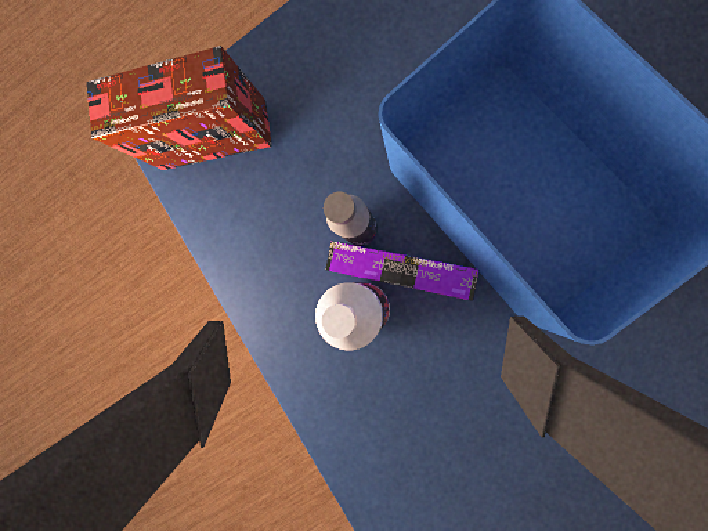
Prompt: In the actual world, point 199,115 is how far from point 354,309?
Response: roughly 10.8 in

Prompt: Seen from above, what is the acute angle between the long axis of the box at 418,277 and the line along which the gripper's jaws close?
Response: roughly 13 deg

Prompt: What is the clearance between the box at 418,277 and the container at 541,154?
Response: roughly 0.3 in

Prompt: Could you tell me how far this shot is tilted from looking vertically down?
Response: roughly 10 deg

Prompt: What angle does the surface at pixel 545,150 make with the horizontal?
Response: roughly 0 deg

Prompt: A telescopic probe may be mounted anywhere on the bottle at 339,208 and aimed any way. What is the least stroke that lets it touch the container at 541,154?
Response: roughly 2.2 in

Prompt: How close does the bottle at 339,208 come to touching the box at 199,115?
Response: roughly 5.9 in

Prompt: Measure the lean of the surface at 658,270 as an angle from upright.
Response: roughly 0 deg

